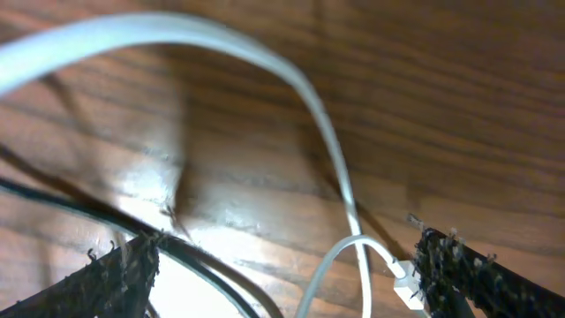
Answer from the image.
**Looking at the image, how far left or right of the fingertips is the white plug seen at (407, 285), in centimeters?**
5.6 cm right

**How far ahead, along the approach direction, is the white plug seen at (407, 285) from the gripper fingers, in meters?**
0.019 m

